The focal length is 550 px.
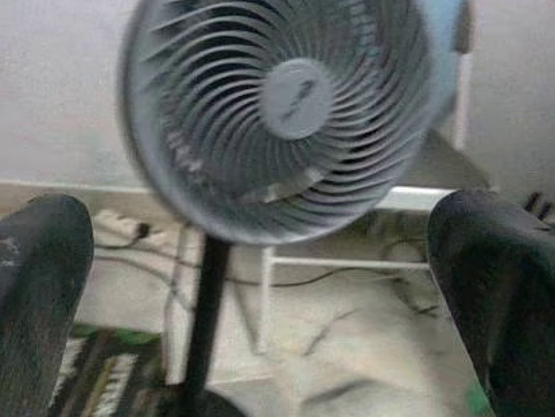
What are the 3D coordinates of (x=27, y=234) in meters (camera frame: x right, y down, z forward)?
(-0.034, 0.004, 0.073)

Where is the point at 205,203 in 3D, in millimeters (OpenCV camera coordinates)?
(-60, -4, 447)

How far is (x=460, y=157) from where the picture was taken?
1072 millimetres

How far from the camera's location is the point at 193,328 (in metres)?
0.70

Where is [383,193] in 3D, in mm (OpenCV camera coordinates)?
(92, -13, 492)

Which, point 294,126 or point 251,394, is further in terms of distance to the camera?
point 251,394

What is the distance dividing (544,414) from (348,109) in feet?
1.33

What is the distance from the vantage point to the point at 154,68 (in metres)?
0.39

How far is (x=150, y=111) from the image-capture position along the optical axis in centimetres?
40.1

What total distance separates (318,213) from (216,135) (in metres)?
0.12

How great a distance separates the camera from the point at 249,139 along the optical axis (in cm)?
44.3

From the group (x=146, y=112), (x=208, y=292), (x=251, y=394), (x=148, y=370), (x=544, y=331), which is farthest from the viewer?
(x=251, y=394)

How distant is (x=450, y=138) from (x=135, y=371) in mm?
770

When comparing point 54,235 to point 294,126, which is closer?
point 54,235

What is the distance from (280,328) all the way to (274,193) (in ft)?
2.31

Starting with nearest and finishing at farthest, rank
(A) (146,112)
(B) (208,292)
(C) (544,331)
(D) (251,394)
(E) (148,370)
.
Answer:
1. (C) (544,331)
2. (A) (146,112)
3. (B) (208,292)
4. (E) (148,370)
5. (D) (251,394)

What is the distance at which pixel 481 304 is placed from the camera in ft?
0.28

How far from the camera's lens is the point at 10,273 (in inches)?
2.55

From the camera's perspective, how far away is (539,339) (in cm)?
7.3

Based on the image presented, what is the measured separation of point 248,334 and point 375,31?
2.528ft

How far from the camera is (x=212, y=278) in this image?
657mm

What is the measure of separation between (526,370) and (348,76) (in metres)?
0.40

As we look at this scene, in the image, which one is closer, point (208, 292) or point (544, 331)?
point (544, 331)
